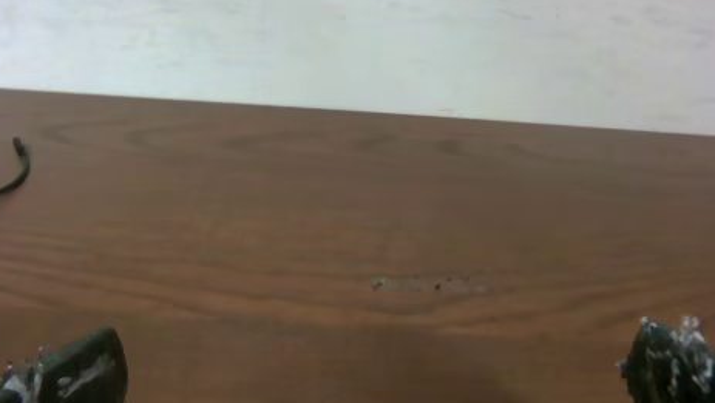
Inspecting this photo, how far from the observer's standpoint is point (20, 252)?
0.365m

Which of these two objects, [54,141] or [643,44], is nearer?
[54,141]

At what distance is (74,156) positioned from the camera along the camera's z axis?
485mm

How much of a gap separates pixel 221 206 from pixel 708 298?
1.270 feet

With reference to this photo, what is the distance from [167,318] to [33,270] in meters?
0.112

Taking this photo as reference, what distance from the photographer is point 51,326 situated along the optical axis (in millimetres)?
310

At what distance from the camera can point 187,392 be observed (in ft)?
0.907

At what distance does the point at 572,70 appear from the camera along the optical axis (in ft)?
1.914

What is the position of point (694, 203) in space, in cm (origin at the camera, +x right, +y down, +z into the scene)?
(32.9, 0.2, 48.0)

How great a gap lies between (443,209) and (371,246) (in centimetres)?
8.7

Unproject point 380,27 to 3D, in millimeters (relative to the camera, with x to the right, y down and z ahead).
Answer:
(27, -197, 563)

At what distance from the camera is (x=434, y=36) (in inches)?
22.33

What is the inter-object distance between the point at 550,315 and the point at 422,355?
0.100m

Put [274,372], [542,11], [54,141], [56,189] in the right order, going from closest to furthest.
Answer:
[274,372] → [56,189] → [54,141] → [542,11]

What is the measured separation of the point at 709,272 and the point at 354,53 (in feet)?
1.347

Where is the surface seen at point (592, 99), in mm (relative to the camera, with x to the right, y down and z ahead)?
(286, -124, 601)

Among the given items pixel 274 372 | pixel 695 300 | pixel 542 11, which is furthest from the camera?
pixel 542 11

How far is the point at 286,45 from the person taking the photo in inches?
22.70

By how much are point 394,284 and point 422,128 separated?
27.2 cm

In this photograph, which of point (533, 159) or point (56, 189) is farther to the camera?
point (533, 159)

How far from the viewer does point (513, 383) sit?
0.963 ft

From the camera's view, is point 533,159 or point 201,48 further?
point 201,48

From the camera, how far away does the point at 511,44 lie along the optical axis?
22.40 inches
